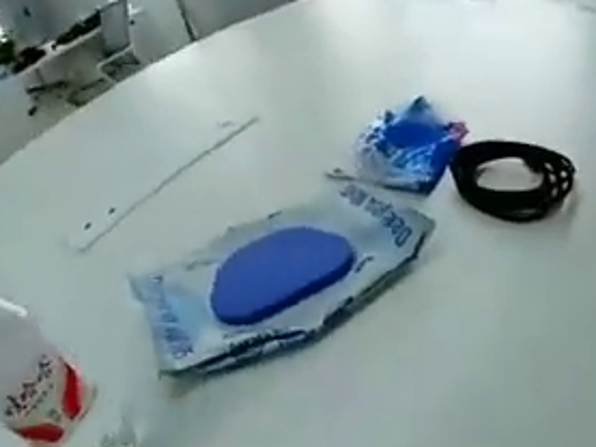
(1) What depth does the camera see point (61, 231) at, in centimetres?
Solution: Depth: 50.1 centimetres.
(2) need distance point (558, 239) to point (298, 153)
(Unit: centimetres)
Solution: It's about 28.2 centimetres.
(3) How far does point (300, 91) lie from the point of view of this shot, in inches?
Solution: I'd say 25.7 inches.
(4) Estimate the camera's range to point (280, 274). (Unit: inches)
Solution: Its depth is about 12.9 inches.
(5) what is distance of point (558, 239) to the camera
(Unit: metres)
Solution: It's about 0.316 metres away.
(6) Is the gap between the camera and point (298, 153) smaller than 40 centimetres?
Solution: no
